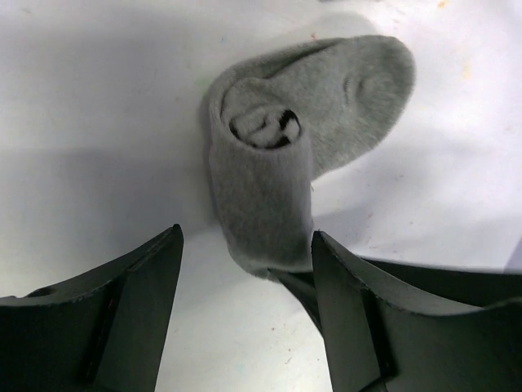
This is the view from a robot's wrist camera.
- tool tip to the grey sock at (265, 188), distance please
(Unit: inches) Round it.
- Approx. 1 inch
